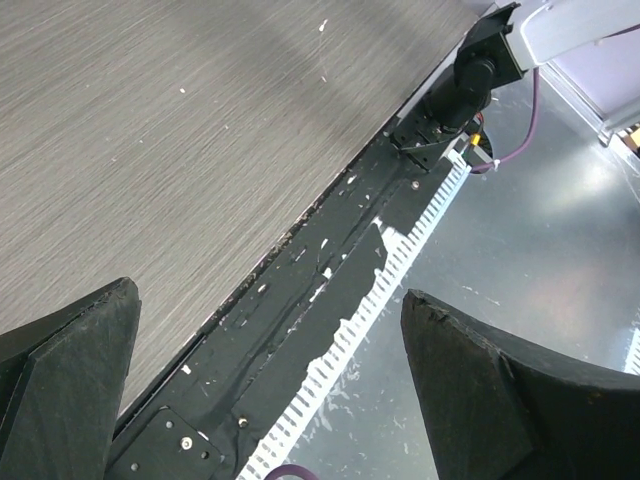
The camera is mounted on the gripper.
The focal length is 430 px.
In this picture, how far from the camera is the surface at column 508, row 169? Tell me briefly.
65.5 centimeters, roughly.

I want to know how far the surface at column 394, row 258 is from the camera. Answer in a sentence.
I'd estimate 51.5 centimeters.

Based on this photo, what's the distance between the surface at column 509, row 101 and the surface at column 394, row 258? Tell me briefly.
About 37.4 centimeters apart.

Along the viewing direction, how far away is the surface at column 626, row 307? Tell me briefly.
66.7 centimeters.

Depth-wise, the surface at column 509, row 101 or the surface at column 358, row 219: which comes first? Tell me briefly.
Going with the surface at column 358, row 219.

